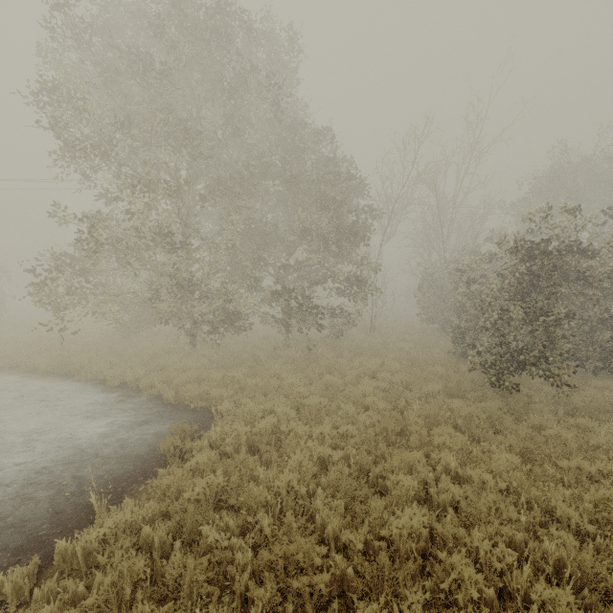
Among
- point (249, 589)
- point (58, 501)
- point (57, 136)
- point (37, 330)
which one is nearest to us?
point (249, 589)

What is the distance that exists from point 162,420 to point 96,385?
4608 millimetres

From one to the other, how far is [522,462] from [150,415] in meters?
9.32

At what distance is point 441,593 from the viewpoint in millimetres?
3500

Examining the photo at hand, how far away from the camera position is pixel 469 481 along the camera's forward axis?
5.49m

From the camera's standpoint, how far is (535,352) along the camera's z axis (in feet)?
30.2

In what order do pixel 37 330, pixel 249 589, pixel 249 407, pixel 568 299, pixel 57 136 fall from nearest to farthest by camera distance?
pixel 249 589 < pixel 249 407 < pixel 57 136 < pixel 568 299 < pixel 37 330

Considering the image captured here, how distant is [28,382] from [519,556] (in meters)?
15.4

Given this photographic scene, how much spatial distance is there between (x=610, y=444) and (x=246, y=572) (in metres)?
7.72

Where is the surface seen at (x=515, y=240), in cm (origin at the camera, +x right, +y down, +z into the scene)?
(615, -193, 901)

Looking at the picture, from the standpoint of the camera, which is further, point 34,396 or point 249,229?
point 249,229

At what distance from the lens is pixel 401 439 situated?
7.07 metres

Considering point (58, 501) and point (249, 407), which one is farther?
point (249, 407)

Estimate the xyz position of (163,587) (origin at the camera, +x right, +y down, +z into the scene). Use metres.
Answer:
(-1.66, 3.25, 3.54)

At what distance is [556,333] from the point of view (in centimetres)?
848

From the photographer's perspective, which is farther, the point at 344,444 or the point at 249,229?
the point at 249,229

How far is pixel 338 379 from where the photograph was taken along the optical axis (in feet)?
34.7

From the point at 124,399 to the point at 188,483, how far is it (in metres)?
6.15

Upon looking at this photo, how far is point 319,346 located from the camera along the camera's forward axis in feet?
48.8

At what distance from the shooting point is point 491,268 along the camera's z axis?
734 inches

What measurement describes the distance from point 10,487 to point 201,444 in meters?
3.41

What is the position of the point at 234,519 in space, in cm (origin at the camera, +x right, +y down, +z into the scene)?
(-106, 312, 448)
